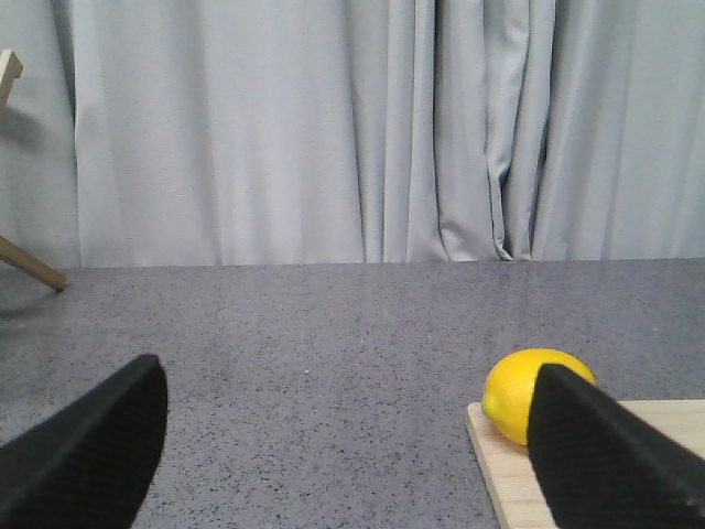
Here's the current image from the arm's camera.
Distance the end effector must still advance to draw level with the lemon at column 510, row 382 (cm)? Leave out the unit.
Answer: 22.5
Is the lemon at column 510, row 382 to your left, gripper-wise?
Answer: No.
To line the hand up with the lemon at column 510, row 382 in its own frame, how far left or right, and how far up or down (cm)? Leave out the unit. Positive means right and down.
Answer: [11.4, 15.5]
